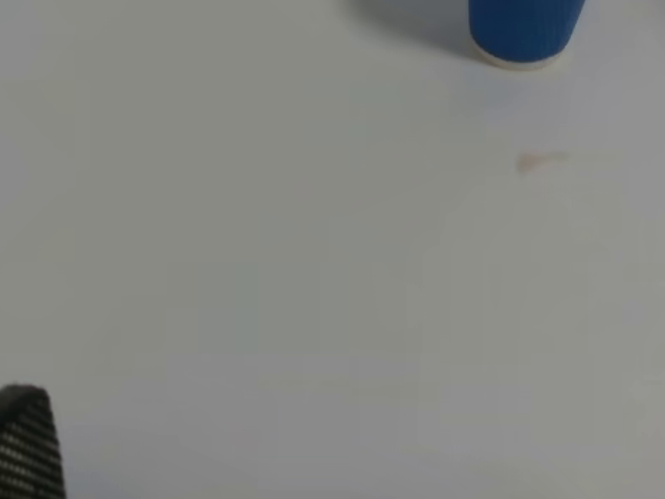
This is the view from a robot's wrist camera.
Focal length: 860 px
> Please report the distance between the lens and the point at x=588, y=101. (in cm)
Around 46.5 centimetres.
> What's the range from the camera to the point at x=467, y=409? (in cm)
Estimated at 36.5 centimetres.
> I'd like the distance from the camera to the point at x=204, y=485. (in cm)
Depth: 35.0 centimetres.
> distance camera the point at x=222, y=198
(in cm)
About 44.1 centimetres.
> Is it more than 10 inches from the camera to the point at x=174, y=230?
Yes
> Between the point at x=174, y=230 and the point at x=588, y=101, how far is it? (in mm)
~230 millimetres
